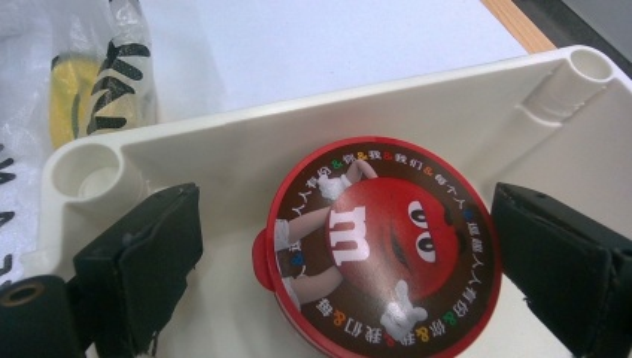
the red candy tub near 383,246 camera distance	83 millimeters
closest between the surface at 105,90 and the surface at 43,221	the surface at 43,221
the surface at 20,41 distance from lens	196 millimeters
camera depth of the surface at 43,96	180 millimeters
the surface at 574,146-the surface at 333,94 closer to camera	the surface at 333,94
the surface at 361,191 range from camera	91 millimeters
